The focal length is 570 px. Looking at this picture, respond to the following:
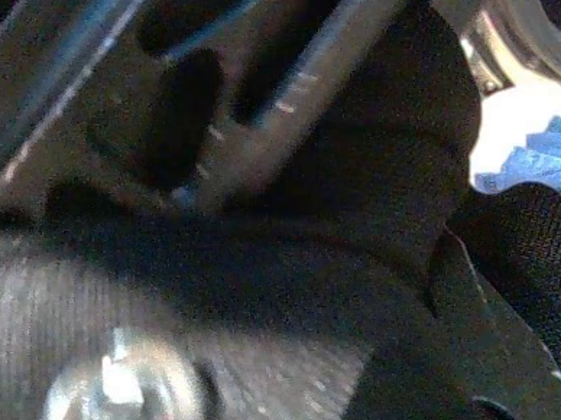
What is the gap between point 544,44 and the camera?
1.332 ft

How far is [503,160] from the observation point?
1.300 ft

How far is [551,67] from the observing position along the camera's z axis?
0.420 meters

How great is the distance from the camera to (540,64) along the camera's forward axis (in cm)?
42.1

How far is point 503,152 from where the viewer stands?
0.402 m
